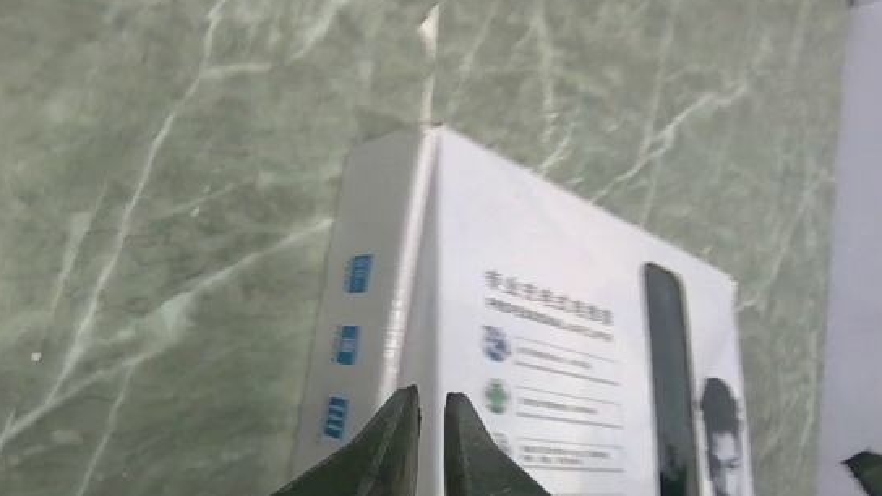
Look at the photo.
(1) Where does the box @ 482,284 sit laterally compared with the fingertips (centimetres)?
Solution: 1.5 to the right
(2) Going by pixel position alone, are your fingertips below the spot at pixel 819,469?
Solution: no
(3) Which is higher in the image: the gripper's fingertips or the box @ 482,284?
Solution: the box @ 482,284
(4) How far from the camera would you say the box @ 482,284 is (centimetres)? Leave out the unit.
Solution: 24.8
